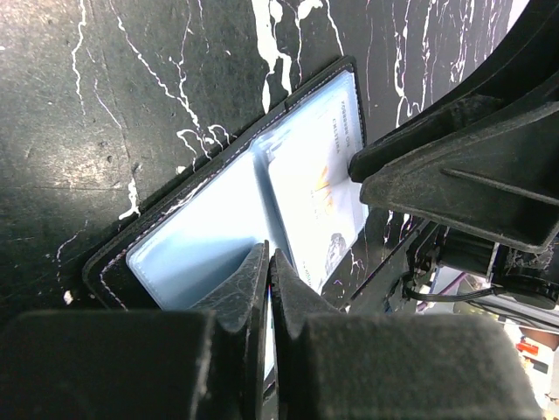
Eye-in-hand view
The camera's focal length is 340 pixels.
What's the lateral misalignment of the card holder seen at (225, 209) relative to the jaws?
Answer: left: 0.6 inches
